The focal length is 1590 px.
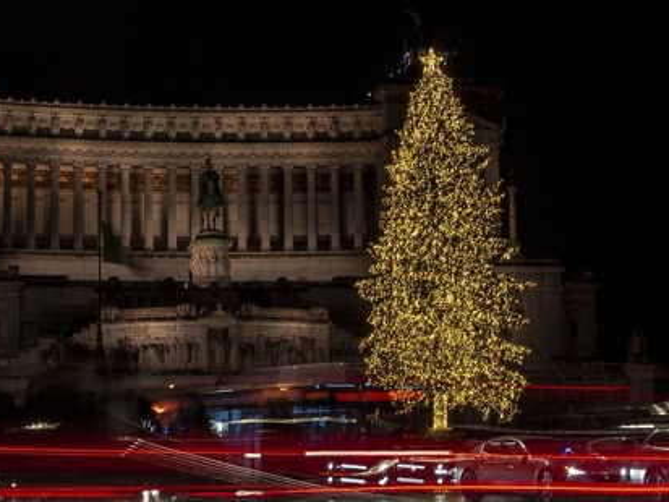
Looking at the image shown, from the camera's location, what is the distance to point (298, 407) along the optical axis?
2017 inches

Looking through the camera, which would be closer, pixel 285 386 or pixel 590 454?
pixel 590 454

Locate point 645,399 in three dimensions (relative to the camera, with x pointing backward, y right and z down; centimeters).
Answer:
(-7204, 1402, 668)

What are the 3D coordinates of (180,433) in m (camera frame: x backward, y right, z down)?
(-40.31, -3.90, 4.62)

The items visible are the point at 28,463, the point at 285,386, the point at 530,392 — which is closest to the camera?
the point at 28,463

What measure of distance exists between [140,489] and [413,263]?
71.4 feet

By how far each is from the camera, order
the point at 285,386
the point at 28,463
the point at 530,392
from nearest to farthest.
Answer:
the point at 28,463 → the point at 285,386 → the point at 530,392

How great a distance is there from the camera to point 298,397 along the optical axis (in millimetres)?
51425

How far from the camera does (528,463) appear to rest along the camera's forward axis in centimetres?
3757

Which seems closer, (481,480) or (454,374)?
(481,480)

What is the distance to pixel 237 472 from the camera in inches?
1437

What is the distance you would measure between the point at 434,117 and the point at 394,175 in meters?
2.45

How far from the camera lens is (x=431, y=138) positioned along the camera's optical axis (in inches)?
2155

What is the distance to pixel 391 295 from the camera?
5364cm

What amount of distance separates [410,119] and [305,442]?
16441 mm

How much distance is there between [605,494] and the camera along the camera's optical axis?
36.7 meters

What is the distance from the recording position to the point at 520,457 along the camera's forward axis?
124 feet

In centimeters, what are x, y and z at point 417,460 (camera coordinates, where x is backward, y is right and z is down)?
(-3895, 202, 513)

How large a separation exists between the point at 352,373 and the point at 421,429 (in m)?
6.87

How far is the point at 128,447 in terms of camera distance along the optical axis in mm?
37629

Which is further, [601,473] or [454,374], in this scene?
[454,374]

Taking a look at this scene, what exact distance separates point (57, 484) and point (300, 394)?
16.1 metres

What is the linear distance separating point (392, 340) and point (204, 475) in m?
16.1
